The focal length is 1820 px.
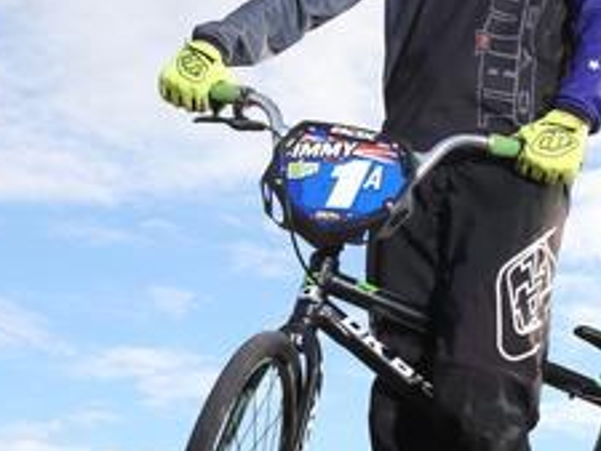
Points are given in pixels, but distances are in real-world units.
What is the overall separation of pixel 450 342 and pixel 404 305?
195 millimetres

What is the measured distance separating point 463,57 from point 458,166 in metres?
0.40

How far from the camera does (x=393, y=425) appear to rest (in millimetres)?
5896

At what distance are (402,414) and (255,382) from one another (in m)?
0.74

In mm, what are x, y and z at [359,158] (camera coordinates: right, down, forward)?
(175, -198, 5409)

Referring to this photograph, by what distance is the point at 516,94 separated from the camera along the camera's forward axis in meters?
6.00

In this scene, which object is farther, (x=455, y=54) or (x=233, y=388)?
(x=455, y=54)

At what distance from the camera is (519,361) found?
576 centimetres

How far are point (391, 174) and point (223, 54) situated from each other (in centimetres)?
88

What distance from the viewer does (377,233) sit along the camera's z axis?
5.48 meters

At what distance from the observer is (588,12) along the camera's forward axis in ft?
20.0

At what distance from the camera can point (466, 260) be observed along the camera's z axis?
577cm

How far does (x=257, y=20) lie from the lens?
620 centimetres

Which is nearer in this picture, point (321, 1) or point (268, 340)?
point (268, 340)

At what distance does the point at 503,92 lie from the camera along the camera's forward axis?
5.99m

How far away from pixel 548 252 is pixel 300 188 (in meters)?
0.96

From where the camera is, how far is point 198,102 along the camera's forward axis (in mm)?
5742

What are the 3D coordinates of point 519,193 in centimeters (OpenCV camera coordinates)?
(70, -10, 584)

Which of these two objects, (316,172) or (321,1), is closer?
(316,172)

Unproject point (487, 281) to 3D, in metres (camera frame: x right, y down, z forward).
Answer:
(0.59, 0.18, 5.73)

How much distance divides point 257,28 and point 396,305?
1119 mm
